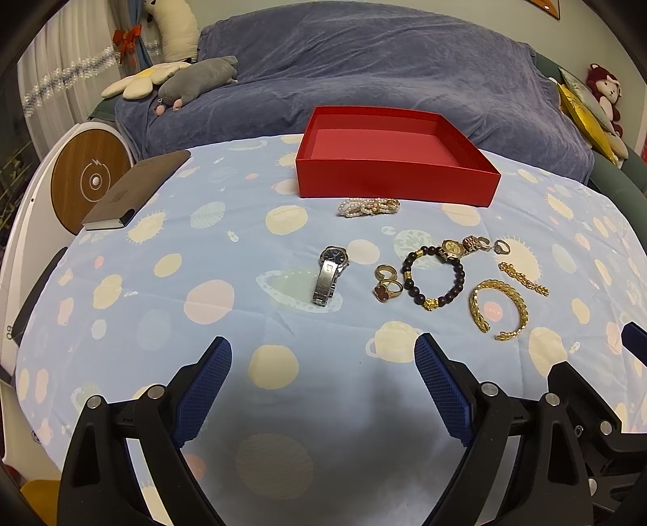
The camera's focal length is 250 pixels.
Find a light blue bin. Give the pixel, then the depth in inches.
No light blue bin in view, so I can't say.

Estimate the camera's range to the brown notebook. Roughly is fine. Use a full sentence.
Relative to the camera, the brown notebook sits at a depth of 12in.

For this image, determine the depth of the spot at pixel <360, 390>. Roughly is fine. Use a full sentence.
The image puts the spot at pixel <360, 390> at a depth of 6in.

which one closer to camera, the spot at pixel <293, 96> or the spot at pixel <445, 394>? Use a full sentence.
Comparing how far the spot at pixel <293, 96> and the spot at pixel <445, 394> are from the camera, the nearer is the spot at pixel <445, 394>.

